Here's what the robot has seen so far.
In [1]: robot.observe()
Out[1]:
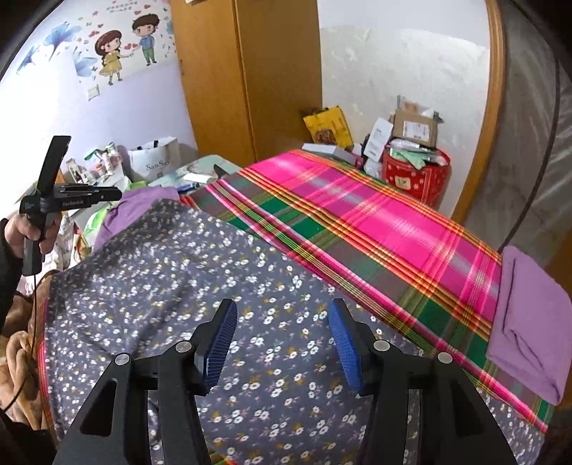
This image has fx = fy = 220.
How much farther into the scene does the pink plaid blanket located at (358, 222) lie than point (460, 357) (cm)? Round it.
16

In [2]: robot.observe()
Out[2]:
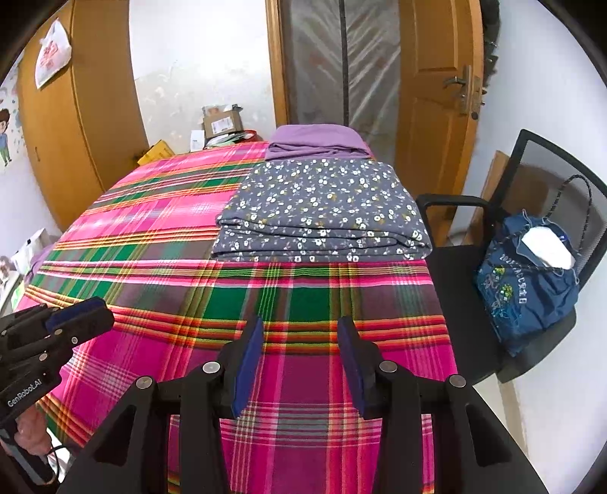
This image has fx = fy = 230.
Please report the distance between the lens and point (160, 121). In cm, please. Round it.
117

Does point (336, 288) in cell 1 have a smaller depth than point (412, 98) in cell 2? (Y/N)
Y

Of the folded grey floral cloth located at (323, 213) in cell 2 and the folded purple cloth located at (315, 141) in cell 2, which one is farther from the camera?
folded purple cloth

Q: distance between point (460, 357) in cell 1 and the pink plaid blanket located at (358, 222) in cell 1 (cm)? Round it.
24

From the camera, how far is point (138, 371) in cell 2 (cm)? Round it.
16

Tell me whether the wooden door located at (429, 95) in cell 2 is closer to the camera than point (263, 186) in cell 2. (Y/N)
N

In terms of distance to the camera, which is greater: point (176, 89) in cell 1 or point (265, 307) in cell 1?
point (176, 89) in cell 1

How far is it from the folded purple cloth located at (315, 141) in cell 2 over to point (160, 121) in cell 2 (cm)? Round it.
142

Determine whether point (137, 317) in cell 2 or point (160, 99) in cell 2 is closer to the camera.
point (137, 317) in cell 2

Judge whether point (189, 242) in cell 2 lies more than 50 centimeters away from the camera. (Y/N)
N

